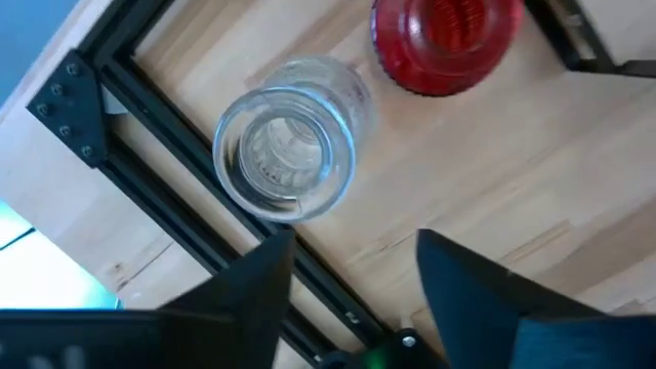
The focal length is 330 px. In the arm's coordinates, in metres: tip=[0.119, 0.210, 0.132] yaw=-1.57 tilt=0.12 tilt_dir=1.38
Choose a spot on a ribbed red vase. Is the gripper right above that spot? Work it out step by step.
Ribbed red vase: at (443, 39)
Where the gripper would land: (367, 150)
Offset right in the picture ~ 0.027 m
Offset up in the picture ~ 0.065 m
Picture right, in the arm's axes = (cos(yaw), sin(yaw)) = (cos(-1.57), sin(-1.57)) = (0.001, -1.000)
Picture up, in the arm's axes = (-sin(yaw), cos(yaw)) = (1.000, 0.001)
Move = offset right * picture right + offset up * picture up = 0.027 * (0.001, -1.000) + 0.065 * (1.000, 0.001) = (0.065, -0.027) m
Goal = tip + move = (0.119, 0.210) + (0.065, -0.027) = (0.184, 0.183) m
Length of the move = sqrt(0.065**2 + (-0.027)**2) = 0.070 m
Lined up (within 0.02 m)? 0.070 >= 0.02, so no
